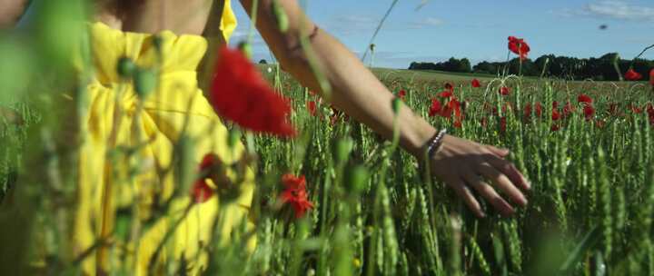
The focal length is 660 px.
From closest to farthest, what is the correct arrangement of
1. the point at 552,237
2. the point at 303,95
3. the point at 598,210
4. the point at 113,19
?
the point at 552,237
the point at 598,210
the point at 113,19
the point at 303,95

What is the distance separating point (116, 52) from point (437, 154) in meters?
0.73

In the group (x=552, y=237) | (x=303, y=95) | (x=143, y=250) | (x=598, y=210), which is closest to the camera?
(x=552, y=237)

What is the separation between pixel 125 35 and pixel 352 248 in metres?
0.70

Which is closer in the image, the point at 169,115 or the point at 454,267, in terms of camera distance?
the point at 454,267

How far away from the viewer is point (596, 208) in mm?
1179

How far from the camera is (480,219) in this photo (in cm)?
147

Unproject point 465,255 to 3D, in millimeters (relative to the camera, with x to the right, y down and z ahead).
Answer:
(277, 235, 1316)

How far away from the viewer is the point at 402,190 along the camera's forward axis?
1.73m

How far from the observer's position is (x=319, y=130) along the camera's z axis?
221cm

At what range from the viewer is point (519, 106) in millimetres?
1938

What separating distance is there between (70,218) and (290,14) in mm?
985

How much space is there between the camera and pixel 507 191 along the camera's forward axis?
4.42ft

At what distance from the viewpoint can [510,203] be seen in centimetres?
149

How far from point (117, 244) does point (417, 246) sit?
870 mm

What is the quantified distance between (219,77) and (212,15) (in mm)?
1347

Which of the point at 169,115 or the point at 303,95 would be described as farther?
the point at 303,95

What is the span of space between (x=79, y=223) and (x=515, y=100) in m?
1.46

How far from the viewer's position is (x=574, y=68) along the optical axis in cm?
332

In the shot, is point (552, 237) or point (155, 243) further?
point (155, 243)

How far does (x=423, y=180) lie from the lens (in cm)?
159

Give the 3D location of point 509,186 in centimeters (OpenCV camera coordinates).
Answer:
(37, 10, 134)

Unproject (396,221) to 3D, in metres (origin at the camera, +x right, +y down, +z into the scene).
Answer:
(0.16, 0.20, 1.56)
